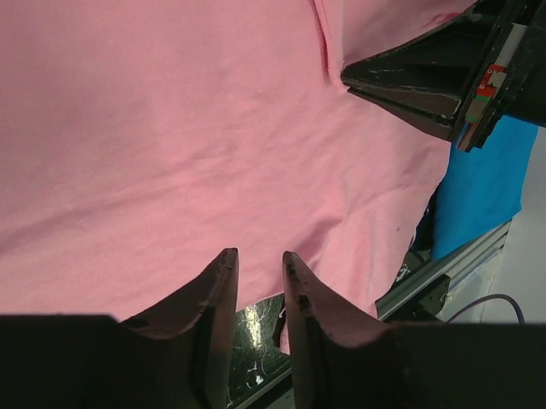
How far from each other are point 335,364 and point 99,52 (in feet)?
0.574

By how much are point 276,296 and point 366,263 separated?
0.118m

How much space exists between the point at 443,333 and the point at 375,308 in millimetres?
445

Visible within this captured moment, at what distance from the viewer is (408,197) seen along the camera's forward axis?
1.266 feet

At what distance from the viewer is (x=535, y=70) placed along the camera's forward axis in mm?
203

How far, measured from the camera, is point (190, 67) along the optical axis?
19.6 cm

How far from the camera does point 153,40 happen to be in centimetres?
18.0

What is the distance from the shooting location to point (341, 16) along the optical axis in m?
0.246

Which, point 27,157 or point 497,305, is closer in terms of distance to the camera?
point 27,157

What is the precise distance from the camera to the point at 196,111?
207 millimetres

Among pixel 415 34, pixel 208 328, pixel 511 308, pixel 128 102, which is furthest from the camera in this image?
pixel 511 308

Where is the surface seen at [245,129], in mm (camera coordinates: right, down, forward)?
(-17, -48, 233)

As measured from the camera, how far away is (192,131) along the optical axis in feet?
0.691

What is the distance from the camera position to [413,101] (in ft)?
0.756

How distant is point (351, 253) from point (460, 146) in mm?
152

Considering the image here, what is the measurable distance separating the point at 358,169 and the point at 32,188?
0.243 meters

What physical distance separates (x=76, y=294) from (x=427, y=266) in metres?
0.440

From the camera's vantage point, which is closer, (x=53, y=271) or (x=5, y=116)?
(x=5, y=116)

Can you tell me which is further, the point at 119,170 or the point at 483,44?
the point at 483,44

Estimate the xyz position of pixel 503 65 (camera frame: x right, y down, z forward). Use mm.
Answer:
(123, -74, 197)

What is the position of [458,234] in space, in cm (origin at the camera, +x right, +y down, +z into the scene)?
(23.3, 3.8, 45.8)

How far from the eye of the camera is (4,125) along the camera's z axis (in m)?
0.154

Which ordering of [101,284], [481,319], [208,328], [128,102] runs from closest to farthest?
1. [208,328]
2. [128,102]
3. [101,284]
4. [481,319]
